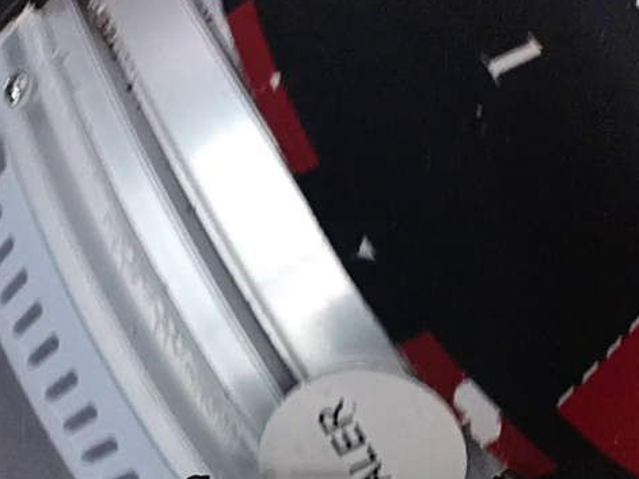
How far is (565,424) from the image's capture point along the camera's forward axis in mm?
86

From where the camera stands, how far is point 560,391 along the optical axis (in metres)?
0.087

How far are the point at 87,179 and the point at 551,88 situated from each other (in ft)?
0.373

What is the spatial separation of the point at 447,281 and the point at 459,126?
0.032 metres

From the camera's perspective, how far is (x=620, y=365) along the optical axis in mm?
83

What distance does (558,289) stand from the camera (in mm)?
86

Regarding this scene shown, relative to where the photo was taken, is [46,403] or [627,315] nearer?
[627,315]

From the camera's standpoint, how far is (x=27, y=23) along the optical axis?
0.115m

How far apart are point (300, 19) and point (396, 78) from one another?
0.085 ft

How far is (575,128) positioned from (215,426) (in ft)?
0.353

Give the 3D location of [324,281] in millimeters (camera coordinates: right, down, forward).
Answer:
(1, 9, 98)

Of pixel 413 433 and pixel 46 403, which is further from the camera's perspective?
pixel 46 403

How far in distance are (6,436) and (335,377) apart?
121 millimetres

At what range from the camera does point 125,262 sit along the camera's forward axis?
11.0cm

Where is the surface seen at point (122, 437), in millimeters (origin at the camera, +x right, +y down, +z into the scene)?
(-55, 54, 112)

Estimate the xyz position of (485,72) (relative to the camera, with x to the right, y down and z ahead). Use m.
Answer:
(0.034, -0.035, 0.088)

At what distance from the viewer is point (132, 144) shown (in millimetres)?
108

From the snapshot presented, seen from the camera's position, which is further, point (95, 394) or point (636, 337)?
point (95, 394)

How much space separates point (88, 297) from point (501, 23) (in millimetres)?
120

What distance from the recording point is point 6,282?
4.73 inches

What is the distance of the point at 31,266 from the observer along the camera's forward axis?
0.117 m
